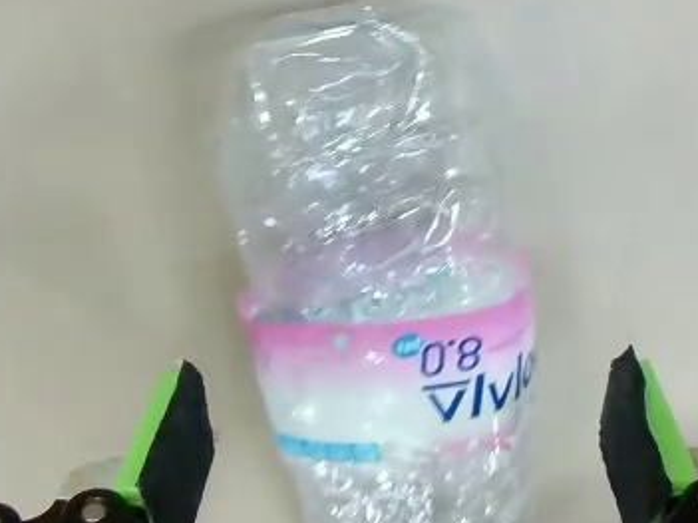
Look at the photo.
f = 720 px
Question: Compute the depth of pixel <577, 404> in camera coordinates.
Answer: I'd say 0.20 m.

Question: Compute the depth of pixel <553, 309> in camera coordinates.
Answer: I'd say 0.19 m.

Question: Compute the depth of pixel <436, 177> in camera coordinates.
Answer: I'd say 0.13 m.

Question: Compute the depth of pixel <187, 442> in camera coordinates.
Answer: I'd say 0.13 m.

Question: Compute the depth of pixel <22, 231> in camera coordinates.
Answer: I'd say 0.16 m.

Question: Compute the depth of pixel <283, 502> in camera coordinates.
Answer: I'd say 0.20 m.

